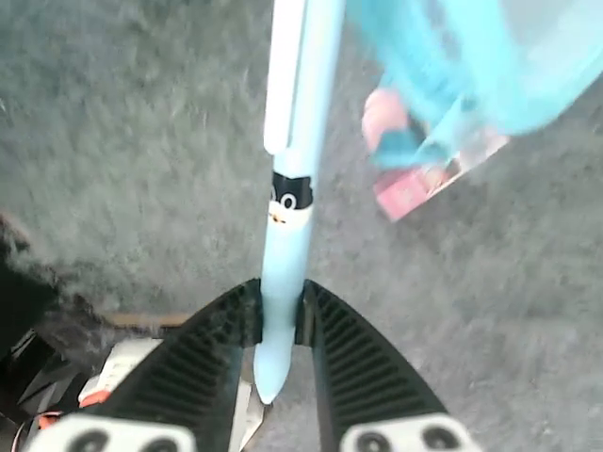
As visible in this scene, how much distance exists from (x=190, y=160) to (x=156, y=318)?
0.100 m

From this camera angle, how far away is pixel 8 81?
18.7 cm

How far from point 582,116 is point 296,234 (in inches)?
6.13

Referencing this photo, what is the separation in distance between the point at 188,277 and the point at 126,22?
0.125 meters

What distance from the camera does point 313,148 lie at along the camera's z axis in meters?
0.101

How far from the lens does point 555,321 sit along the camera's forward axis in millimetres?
237

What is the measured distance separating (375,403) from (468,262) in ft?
0.501

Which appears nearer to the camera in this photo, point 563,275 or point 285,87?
point 285,87

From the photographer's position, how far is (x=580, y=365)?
252 millimetres

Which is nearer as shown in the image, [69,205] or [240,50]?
[240,50]

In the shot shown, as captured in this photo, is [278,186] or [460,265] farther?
[460,265]

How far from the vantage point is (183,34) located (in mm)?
176

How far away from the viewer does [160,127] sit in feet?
0.638

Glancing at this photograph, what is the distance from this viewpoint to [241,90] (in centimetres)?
18.6

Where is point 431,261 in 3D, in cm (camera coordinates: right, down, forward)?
(6.3, 1.8, 22.2)

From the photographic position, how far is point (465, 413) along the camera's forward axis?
0.894 ft

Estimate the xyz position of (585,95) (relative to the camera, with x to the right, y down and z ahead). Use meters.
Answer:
(0.119, -0.056, 0.183)
